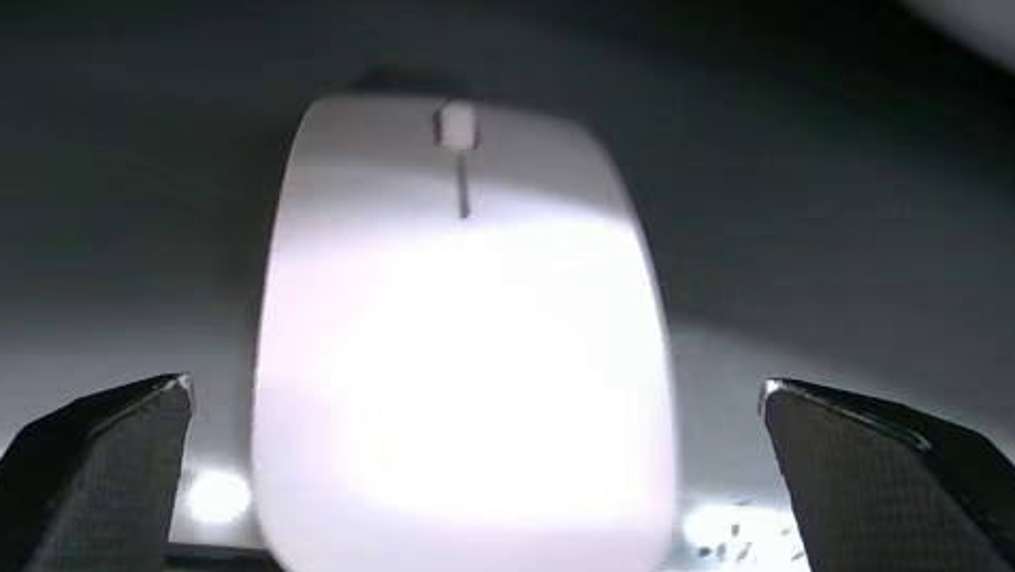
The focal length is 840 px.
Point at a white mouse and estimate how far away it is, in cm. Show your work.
Location: (459, 361)
Opposite edges: (256, 352), (669, 375)
Size in pixels = sqrt((669 - 256)^2 + (375 - 352)^2) = 414 px
Physical size: about 5.7 cm
Depth = focal length * physical size / size in pixels = 840 * 5.7 / 414 = 11.6 cm
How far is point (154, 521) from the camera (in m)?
0.085
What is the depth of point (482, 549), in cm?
9.9
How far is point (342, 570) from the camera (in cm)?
9.8
